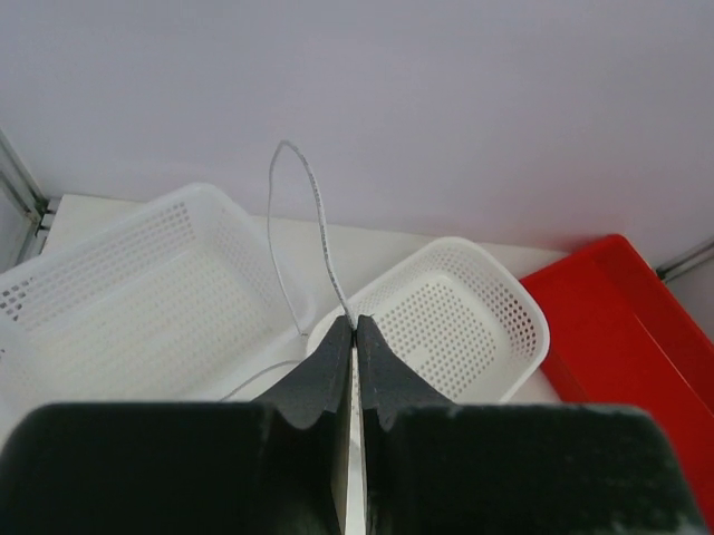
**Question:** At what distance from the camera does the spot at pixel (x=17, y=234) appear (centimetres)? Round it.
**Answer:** 64cm

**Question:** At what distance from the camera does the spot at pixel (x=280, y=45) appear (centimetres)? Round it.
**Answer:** 46cm

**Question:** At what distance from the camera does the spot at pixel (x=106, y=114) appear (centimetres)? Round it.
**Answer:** 54cm

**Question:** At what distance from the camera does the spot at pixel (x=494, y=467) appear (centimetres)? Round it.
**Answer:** 3cm

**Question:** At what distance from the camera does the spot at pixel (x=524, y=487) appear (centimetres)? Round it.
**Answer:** 3cm

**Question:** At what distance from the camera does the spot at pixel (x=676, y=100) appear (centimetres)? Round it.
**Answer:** 54cm

